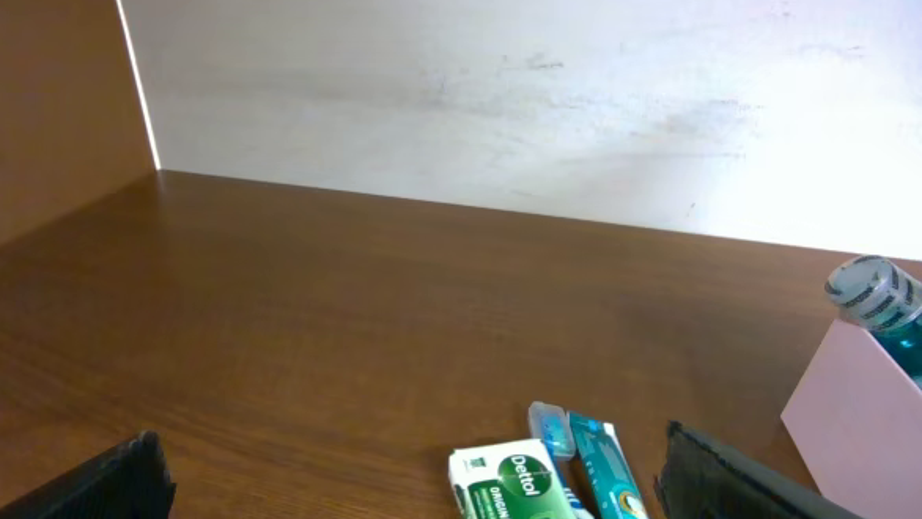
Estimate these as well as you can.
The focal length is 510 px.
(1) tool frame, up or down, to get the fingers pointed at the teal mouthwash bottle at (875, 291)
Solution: Down
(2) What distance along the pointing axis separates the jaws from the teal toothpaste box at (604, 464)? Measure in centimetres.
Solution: About 14.0 cm
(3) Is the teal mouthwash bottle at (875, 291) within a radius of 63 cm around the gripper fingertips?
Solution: Yes
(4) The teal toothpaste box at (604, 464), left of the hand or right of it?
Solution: Right
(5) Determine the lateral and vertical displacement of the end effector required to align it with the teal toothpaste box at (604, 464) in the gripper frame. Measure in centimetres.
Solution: Right by 10.4 cm, down by 14.9 cm
